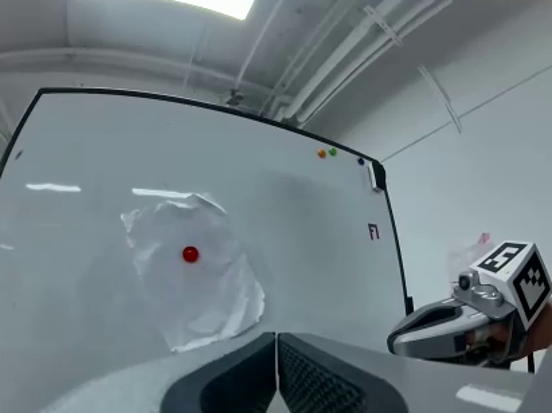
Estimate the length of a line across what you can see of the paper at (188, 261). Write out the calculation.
Physical size: about 21.4 cm
Edges: (138, 277), (241, 245)
Size in the image = sqrt((241 - 138)^2 + (277 - 245)^2) = 108 px
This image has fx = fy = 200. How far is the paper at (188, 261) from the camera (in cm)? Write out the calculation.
Depth = focal length * physical size / size in the image = 200 * 21.4 / 108 = 39.6 cm
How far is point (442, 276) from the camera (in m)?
1.05
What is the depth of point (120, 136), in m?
0.37
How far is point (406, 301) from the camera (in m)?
0.66
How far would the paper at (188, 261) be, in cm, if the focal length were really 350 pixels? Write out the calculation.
Depth = focal length * physical size / size in the image = 350 * 21.4 / 108 = 69.4 cm
